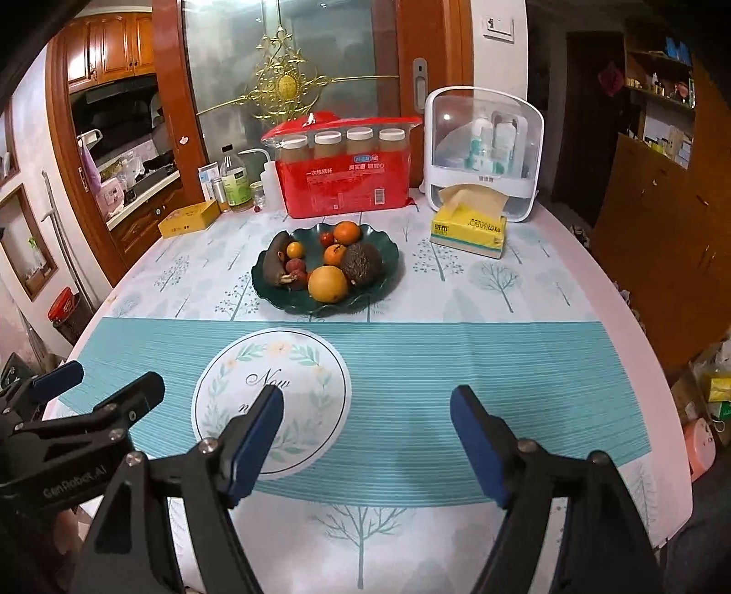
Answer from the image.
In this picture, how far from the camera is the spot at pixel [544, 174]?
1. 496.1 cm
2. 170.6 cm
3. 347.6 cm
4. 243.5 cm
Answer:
4
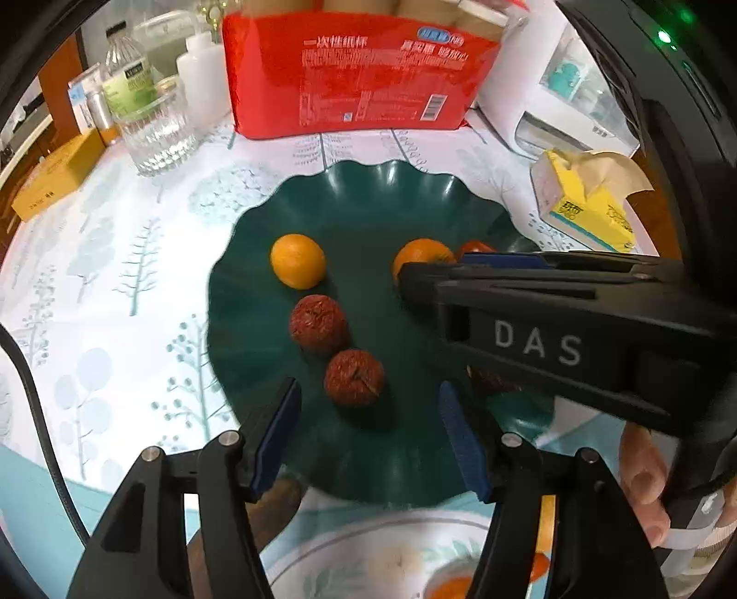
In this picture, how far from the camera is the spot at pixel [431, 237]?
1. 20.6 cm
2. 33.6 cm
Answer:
1
